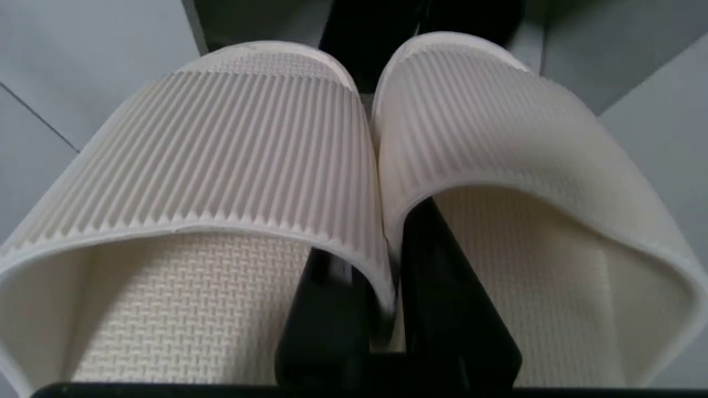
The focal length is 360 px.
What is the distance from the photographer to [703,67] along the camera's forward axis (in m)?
0.233

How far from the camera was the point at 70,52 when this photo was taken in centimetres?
41.4

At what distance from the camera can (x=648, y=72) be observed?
0.277 metres

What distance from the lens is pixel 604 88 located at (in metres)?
0.327

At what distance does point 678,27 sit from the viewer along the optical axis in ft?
0.856

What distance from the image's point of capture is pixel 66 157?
2.240ft

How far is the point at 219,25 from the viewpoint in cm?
38.5

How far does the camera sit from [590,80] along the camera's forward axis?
0.351 metres

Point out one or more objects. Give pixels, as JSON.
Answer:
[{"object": "white slippers", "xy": [266, 165]}]
